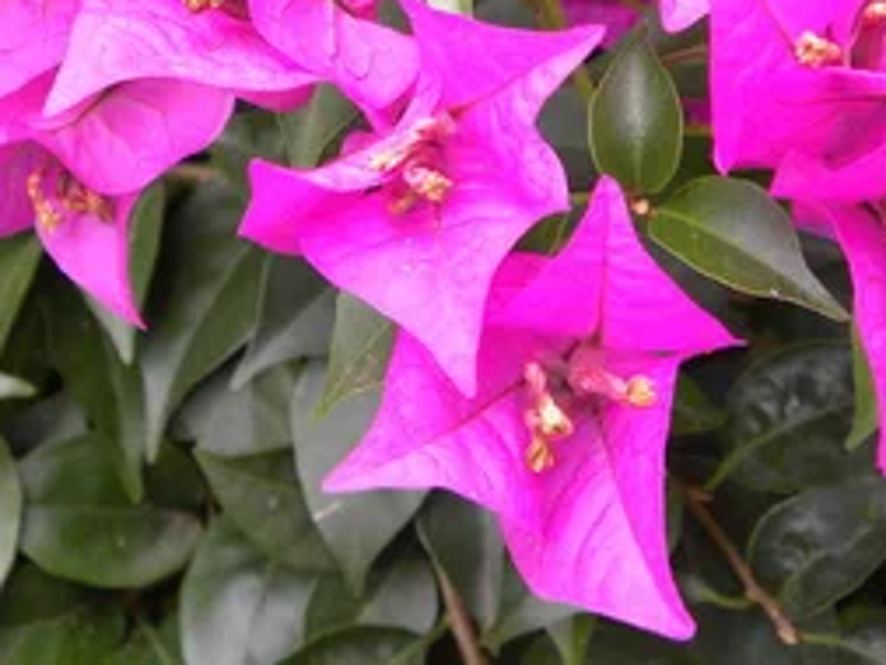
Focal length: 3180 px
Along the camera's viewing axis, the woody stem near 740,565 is 38.3 centimeters out.
